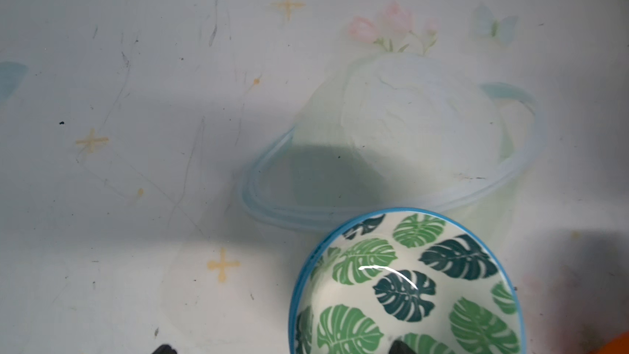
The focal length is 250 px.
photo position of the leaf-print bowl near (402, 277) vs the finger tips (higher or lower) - higher
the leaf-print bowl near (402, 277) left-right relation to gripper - right
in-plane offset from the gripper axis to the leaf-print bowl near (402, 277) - 8 cm to the right, then 3 cm down
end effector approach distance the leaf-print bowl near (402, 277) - 7 cm
